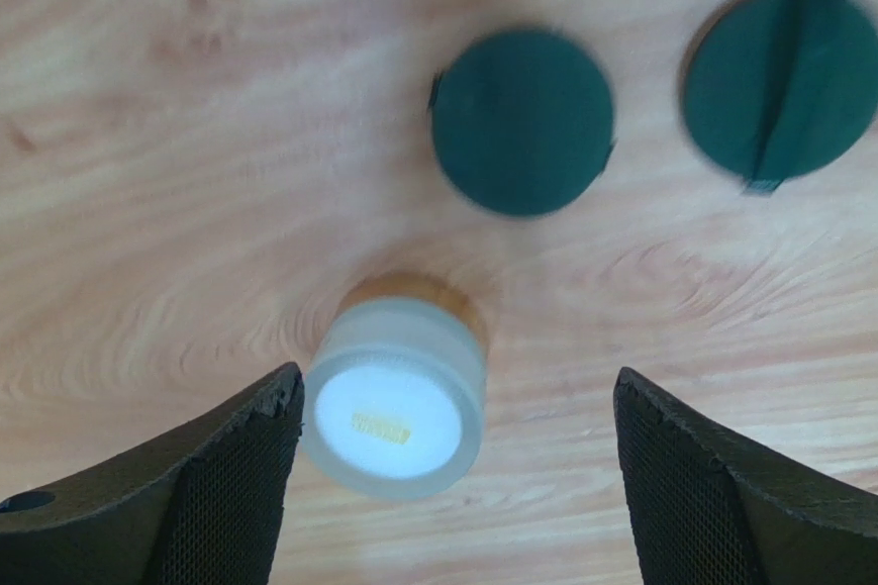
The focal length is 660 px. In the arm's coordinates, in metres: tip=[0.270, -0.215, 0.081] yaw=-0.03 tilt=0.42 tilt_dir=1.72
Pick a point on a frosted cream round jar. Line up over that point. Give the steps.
Frosted cream round jar: at (394, 409)
Where the gripper would land: (477, 257)
Offset right in the image: about -0.021 m
Offset up in the image: about -0.030 m
Image right, in the arm's axes = (cos(yaw), sin(yaw)) = (cos(-0.03), sin(-0.03)) = (1.000, -0.030)
Image up, in the arm's axes = (-sin(yaw), cos(yaw)) = (0.030, 1.000)
Move = offset right * image right + offset up * image up = -0.021 * (1.000, -0.030) + (-0.030) * (0.030, 1.000) = (-0.022, -0.029) m
Goal = tip + move = (0.270, -0.215) + (-0.022, -0.029) = (0.248, -0.244) m
Length of the move = sqrt((-0.022)^2 + (-0.029)^2) = 0.036 m
Already lined up (within 0.02 m)? 0.036 >= 0.02, so no
